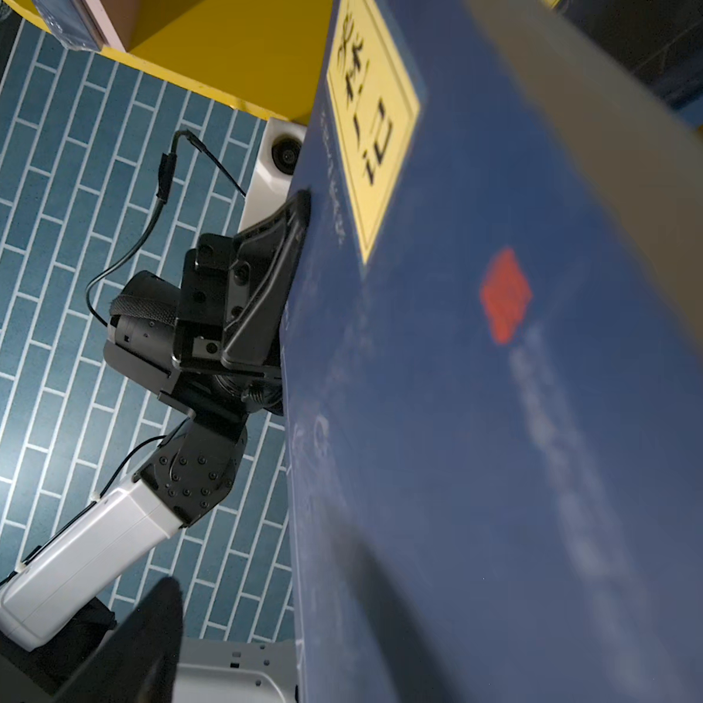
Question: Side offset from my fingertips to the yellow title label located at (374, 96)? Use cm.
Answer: 1.5 right

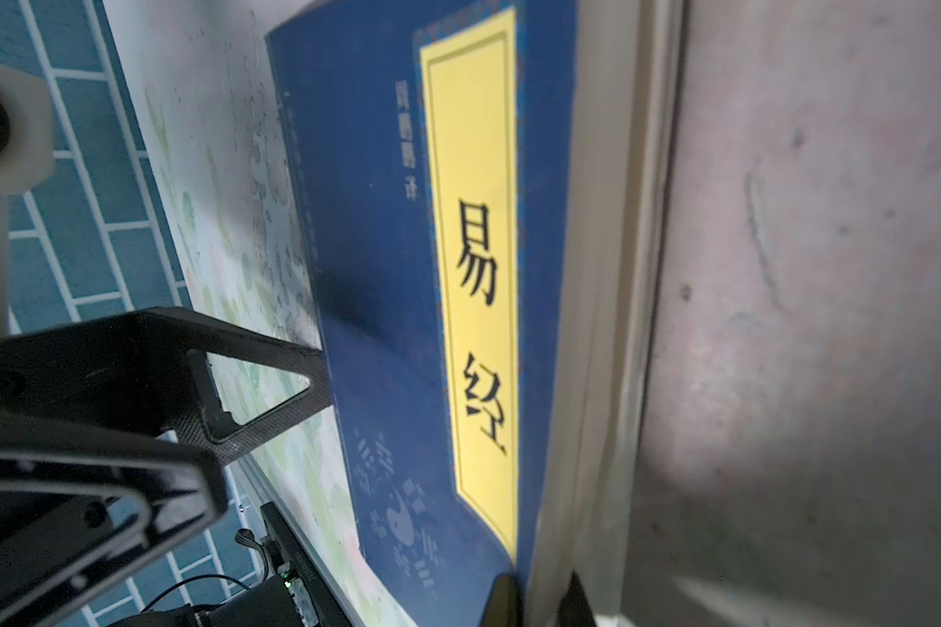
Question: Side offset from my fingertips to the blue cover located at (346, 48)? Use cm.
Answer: 3.9 left

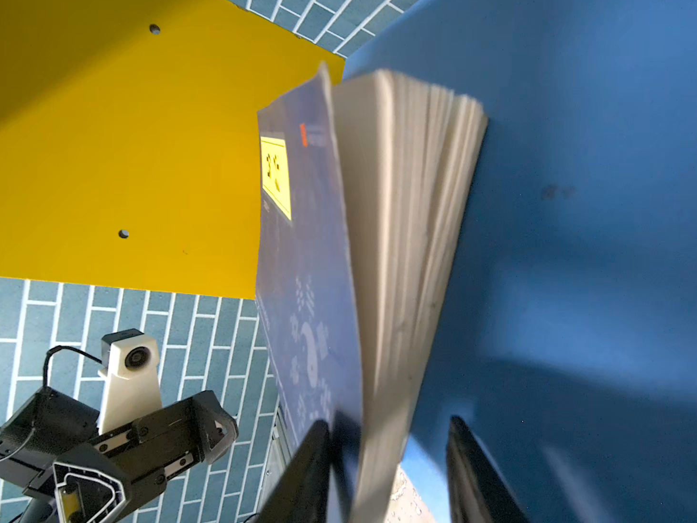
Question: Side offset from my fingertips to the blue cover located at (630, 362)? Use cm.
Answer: 5.6 right

